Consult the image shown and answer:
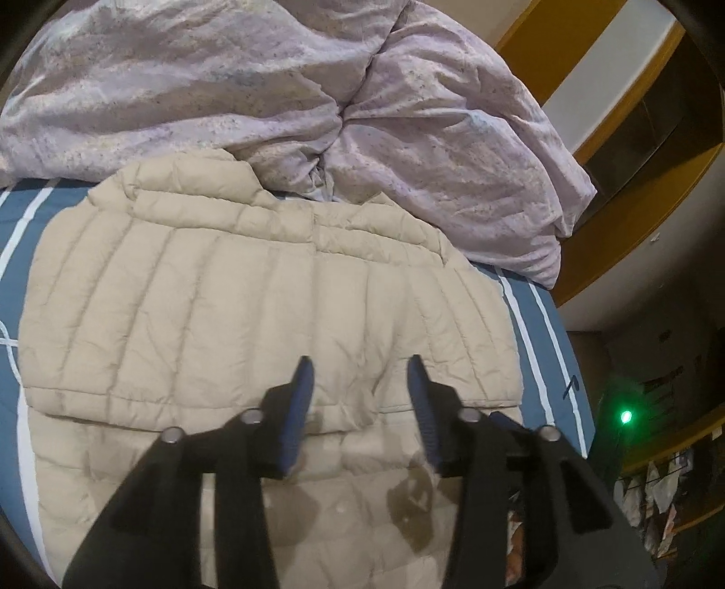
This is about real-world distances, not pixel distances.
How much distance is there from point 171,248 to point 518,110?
47.7 centimetres

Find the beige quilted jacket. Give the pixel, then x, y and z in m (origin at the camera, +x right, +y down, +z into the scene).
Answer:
(254, 295), at (-0.094, 0.001, 0.233)

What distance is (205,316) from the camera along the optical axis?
0.201 metres

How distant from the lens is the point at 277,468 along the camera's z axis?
0.061 metres

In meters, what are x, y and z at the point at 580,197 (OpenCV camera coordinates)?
(0.471, -0.208, 0.432)

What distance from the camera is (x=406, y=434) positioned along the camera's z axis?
0.216 m

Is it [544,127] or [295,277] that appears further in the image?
[544,127]

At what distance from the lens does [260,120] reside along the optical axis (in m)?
0.270

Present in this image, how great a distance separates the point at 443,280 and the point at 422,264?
1.55 inches

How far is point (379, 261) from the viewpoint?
330 mm

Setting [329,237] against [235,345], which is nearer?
[235,345]

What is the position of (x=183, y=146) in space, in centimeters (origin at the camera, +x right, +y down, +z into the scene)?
(-20.8, -17.2, 24.2)

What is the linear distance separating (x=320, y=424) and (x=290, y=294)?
11.7cm

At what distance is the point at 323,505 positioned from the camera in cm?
15.5

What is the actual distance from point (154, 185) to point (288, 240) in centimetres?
16.3

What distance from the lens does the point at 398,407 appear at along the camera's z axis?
232 millimetres

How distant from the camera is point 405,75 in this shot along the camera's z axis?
263 mm

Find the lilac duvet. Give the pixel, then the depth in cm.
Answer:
(272,91), 24.6 cm

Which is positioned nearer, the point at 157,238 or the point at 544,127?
the point at 157,238
